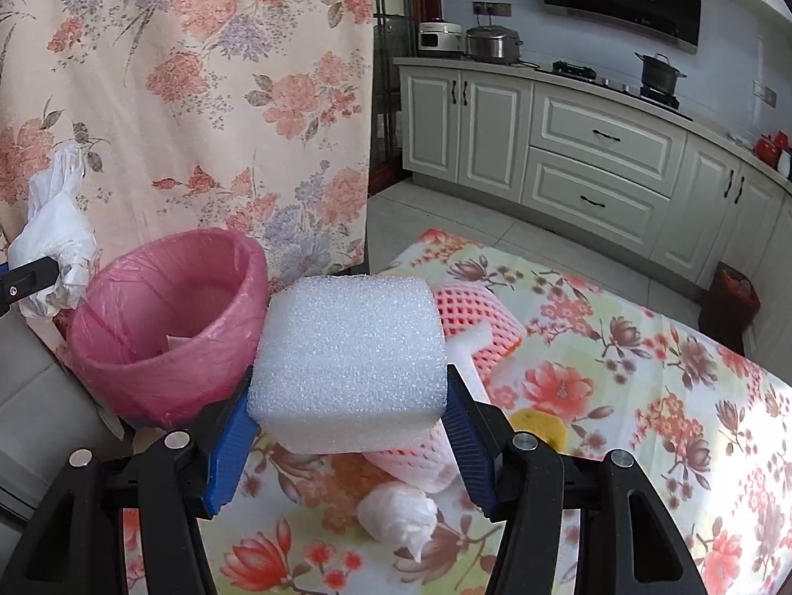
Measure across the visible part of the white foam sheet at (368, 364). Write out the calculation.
True size ~ 6.0 cm
Edge pixels: (254, 364), (446, 364)
Size in pixels = 446 - 254 = 192 px
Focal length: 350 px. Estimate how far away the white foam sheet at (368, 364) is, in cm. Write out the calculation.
Distance from the camera = focal length * true size / size in pixels = 350 * 6.0 / 192 = 10.9 cm
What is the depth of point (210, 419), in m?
0.084
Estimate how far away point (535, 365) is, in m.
0.307
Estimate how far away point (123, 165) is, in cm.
36.5
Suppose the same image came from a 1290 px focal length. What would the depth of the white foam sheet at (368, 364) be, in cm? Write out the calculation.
Distance from the camera = focal length * true size / size in pixels = 1290 * 6.0 / 192 = 40.3 cm
